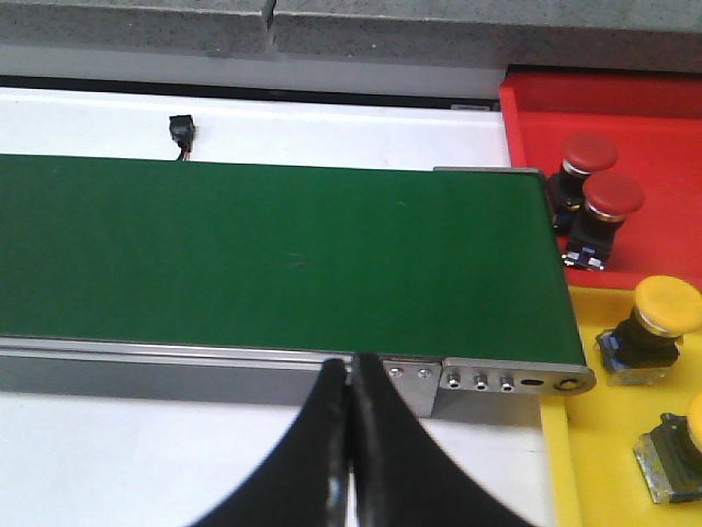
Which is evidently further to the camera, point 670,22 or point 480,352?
point 670,22

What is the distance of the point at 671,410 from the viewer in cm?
34.1

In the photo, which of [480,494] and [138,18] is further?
[138,18]

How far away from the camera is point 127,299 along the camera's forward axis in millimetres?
316

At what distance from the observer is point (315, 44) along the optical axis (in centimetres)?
49.5

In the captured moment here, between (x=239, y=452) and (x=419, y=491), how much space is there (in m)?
0.288

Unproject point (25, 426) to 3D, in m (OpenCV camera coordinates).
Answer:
(-0.202, 0.110, 0.341)

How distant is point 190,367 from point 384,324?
11.3 centimetres

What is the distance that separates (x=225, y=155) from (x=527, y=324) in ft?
1.054

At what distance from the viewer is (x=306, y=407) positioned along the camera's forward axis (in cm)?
9.0

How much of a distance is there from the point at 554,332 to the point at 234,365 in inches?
7.05

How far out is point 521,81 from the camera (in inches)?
20.19

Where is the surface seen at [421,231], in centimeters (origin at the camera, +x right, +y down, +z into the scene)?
(4.8, -1.3, 34.8)

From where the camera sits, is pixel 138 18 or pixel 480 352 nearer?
pixel 480 352

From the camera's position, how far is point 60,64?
547 mm

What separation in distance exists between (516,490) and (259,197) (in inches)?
9.48

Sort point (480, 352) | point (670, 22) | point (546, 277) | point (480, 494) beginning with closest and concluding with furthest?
1. point (480, 494)
2. point (480, 352)
3. point (546, 277)
4. point (670, 22)

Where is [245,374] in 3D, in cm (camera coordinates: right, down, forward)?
(-5.9, 7.2, 31.4)

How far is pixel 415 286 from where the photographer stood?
1.053 ft

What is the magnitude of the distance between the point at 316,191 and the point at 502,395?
7.16 inches

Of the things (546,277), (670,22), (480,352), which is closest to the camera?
(480,352)

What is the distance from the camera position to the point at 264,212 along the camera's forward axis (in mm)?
359

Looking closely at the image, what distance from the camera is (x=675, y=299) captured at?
30.5 cm
